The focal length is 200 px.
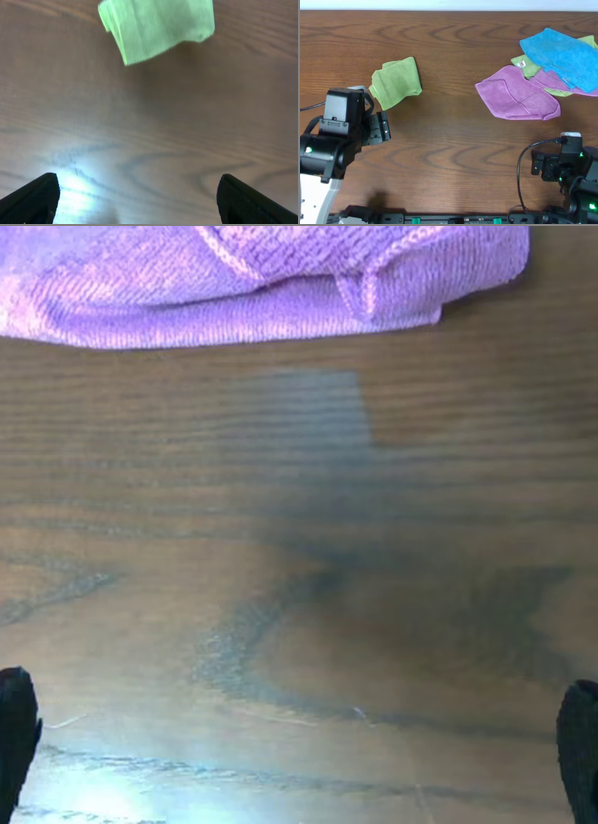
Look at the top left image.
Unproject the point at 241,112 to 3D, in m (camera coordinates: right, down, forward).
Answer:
(0.150, 0.001, 0.337)

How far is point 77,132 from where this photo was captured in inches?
11.64

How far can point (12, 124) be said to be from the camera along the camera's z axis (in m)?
0.282

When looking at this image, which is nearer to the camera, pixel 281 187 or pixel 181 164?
pixel 181 164

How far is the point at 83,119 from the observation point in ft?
0.977

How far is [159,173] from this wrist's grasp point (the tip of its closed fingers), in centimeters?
22.6

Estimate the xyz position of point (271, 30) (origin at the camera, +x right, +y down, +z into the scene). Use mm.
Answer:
(205, -138, 351)

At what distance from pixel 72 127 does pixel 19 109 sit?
0.081 m

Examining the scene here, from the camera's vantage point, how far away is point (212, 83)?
0.331m

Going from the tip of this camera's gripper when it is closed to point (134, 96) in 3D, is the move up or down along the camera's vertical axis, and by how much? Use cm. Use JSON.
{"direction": "up", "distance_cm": 5.7}

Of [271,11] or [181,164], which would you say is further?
[271,11]

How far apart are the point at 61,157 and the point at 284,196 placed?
363mm

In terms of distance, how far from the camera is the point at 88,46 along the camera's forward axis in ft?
0.996

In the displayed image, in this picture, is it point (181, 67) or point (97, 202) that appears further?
point (181, 67)

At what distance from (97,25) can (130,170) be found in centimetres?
22.9

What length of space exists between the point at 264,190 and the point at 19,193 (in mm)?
369

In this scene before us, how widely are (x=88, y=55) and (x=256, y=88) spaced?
0.275 meters

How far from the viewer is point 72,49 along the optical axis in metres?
0.299

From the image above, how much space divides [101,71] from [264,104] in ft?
0.891

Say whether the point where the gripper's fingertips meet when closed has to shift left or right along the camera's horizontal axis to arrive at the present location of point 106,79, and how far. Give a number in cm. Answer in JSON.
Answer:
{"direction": "left", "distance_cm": 5.8}

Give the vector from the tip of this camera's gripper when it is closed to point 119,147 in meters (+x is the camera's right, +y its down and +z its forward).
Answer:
(-0.038, 0.019, 0.210)

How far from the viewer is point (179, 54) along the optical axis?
0.325 m

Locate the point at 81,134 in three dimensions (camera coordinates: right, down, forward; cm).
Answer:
(-10.2, 3.4, 29.6)

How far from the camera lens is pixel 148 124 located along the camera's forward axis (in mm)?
313

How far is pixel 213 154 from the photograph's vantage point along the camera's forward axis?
327 mm
